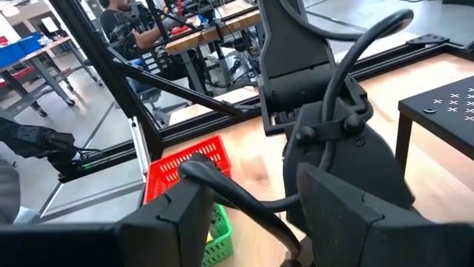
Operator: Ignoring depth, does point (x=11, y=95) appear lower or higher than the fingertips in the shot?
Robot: higher
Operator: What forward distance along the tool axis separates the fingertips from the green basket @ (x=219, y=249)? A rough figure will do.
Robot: 14 centimetres
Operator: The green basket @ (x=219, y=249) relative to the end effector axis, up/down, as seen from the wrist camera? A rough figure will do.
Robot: 20 centimetres down
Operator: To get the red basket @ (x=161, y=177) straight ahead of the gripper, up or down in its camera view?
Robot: down
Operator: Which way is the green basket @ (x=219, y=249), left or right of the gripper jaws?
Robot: left
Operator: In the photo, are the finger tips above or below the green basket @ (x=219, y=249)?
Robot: above
